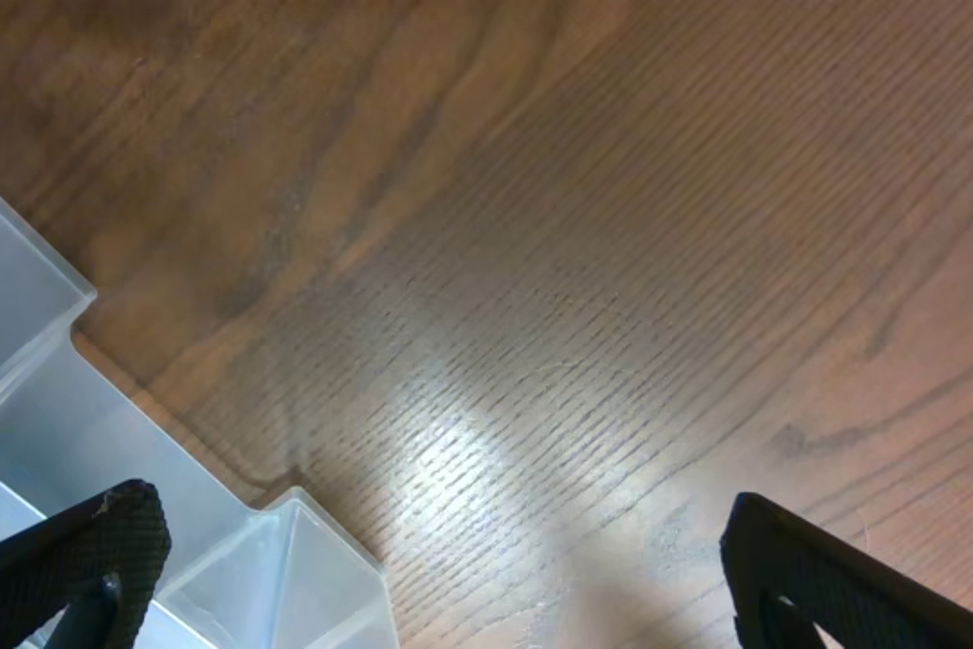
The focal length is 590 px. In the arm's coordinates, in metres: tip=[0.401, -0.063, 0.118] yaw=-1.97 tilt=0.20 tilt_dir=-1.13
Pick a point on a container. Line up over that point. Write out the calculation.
Container: pixel (6, 433)
Going straight down, the gripper lands at: (391, 323)
Error right in the picture ≈ -0.141 m
Error up in the picture ≈ -0.038 m
Picture right, in the arm's axes = (cos(yaw), sin(yaw)) = (cos(-1.97), sin(-1.97)) = (-0.389, -0.921)
Picture up, in the arm's axes = (-sin(yaw), cos(yaw)) = (0.921, -0.389)
Move = error right × picture right + error up × picture up = -0.141 × (-0.389, -0.921) + (-0.038) × (0.921, -0.389) = (0.020, 0.145) m
Target = tip + move = (0.401, -0.063) + (0.020, 0.145) = (0.421, 0.082) m
Length of the move = √(0.020² + 0.145²) = 0.146 m
Lined up before the move (within 0.02 m)? 0.146 ≥ 0.02, so no
